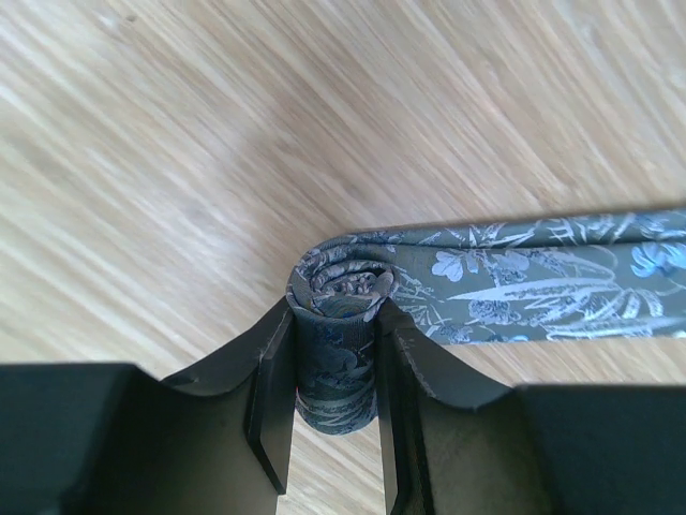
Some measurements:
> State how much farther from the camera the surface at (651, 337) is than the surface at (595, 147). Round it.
1 in
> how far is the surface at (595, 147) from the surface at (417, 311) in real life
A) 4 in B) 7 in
A) 4 in
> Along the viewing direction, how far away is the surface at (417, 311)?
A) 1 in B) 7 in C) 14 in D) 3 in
B) 7 in
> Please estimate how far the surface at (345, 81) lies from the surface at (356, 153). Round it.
1 in
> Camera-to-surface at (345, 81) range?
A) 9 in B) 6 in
B) 6 in
